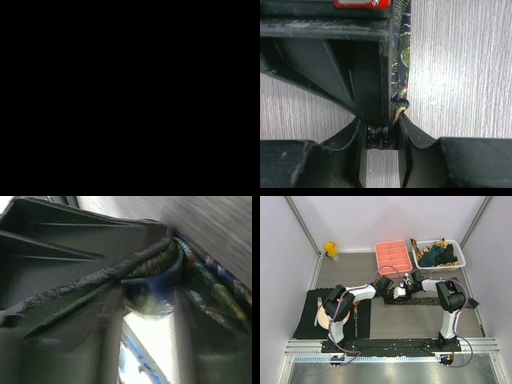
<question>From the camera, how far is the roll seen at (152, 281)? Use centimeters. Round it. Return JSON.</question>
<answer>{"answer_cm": 14}</answer>
